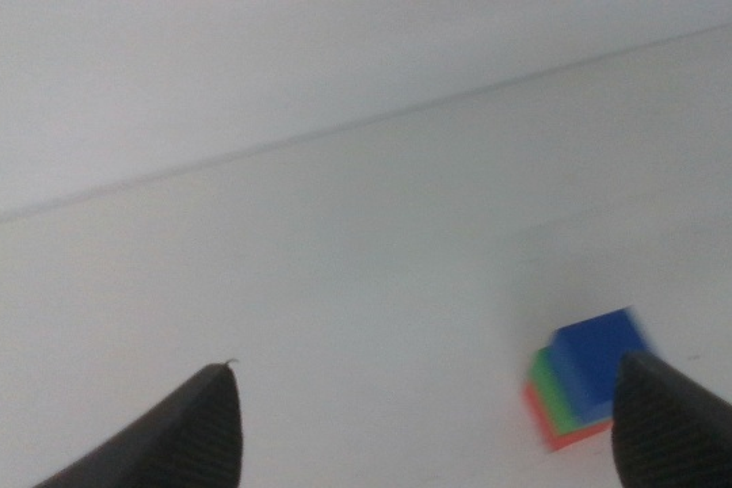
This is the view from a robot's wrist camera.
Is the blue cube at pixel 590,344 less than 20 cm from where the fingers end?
No

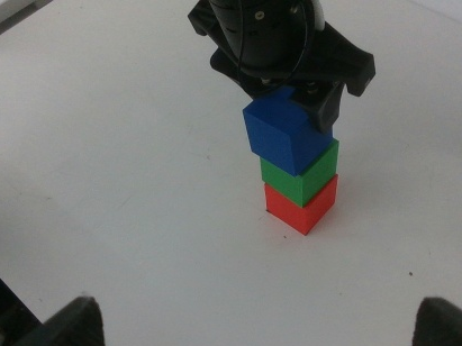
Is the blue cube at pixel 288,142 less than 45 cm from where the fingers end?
Yes

